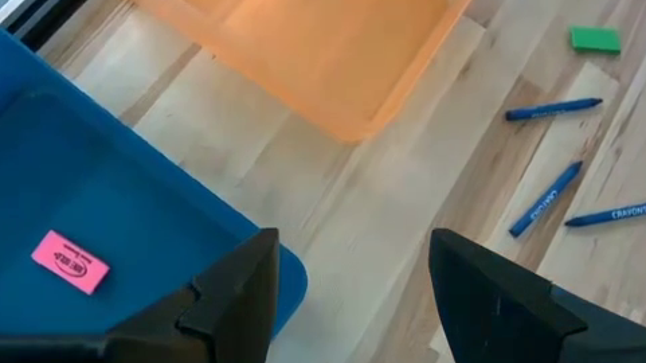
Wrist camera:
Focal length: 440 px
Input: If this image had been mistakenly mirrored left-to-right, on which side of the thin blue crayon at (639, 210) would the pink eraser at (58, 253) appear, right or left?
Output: right
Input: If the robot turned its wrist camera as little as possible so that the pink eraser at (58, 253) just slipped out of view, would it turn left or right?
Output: right
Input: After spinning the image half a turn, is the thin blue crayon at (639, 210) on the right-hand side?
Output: no
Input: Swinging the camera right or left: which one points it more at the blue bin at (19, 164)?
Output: left
